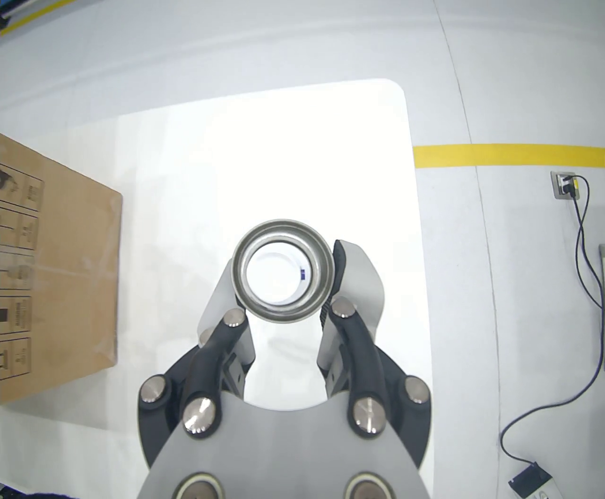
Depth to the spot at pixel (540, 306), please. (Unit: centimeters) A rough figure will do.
That's 75cm.
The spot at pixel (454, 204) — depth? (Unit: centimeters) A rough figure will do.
Close to 83cm.
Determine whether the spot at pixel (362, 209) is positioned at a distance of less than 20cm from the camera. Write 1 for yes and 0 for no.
0
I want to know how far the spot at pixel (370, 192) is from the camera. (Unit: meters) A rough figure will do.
It's roughly 0.27m from the lens.
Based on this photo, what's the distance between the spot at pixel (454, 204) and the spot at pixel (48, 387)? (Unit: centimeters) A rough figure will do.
About 110cm, straight-line.
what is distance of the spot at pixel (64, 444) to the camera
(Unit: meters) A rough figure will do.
0.28m or so.
